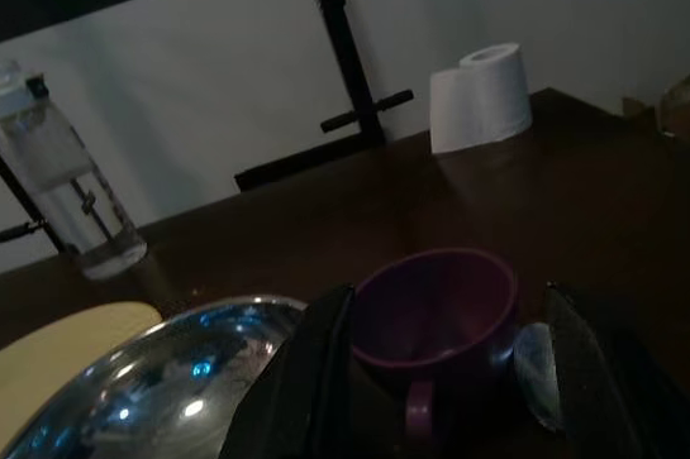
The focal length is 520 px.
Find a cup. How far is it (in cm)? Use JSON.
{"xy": [434, 314], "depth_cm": 29.6}
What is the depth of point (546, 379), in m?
0.244
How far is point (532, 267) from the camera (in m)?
0.365
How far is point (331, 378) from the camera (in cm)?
7.8
